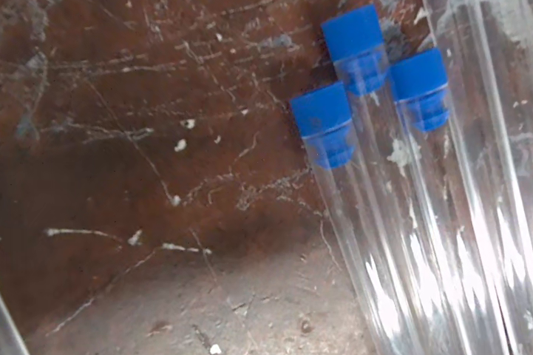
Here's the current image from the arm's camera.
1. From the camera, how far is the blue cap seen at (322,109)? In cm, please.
approx. 13cm
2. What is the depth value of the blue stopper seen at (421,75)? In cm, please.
approx. 14cm
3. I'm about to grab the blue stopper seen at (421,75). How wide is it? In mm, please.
approx. 15mm
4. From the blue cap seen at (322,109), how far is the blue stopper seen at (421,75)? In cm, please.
approx. 3cm
